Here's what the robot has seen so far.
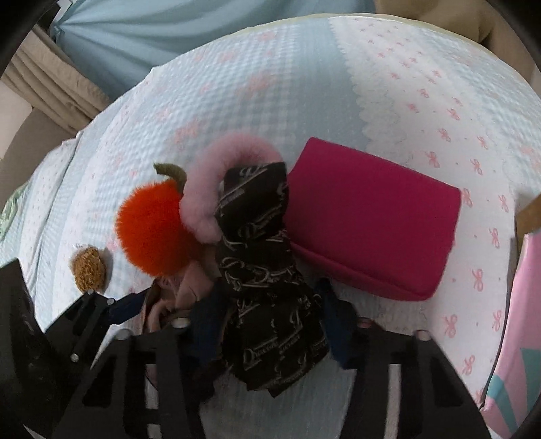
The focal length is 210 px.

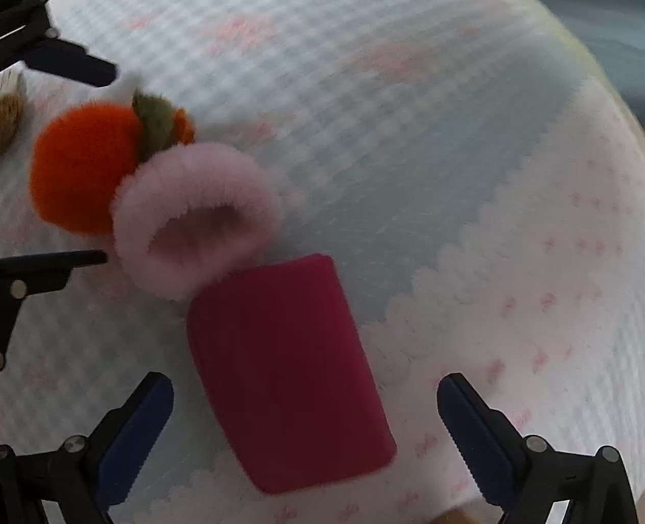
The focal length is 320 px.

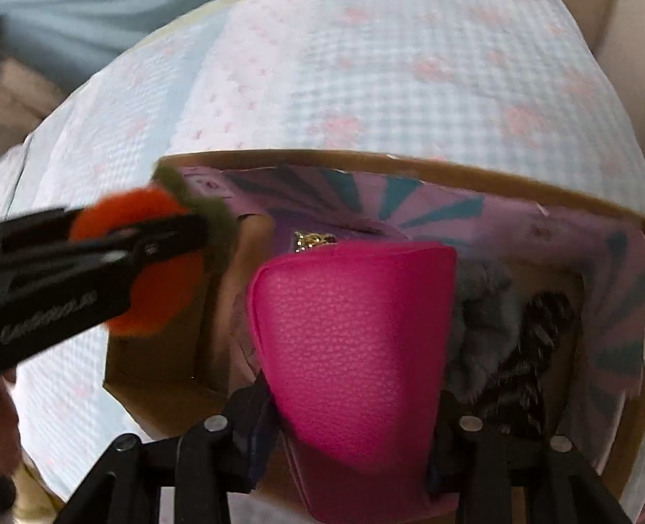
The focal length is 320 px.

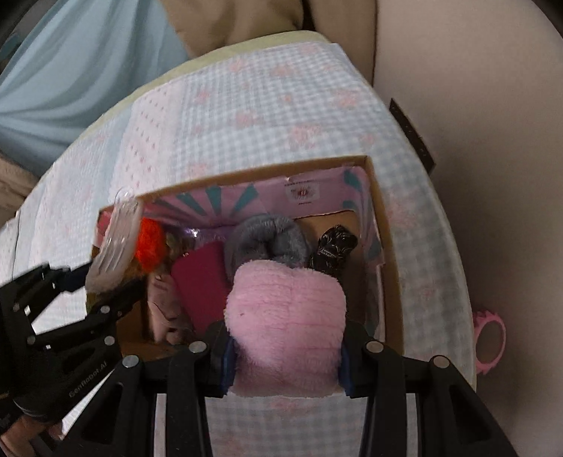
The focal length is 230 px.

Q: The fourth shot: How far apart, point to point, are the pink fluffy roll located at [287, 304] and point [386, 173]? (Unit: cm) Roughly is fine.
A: about 20 cm
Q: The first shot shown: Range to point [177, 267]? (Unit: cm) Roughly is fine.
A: about 12 cm
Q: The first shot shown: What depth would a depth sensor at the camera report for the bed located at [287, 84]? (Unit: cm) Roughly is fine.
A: about 16 cm
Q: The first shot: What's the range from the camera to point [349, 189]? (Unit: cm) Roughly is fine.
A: about 8 cm
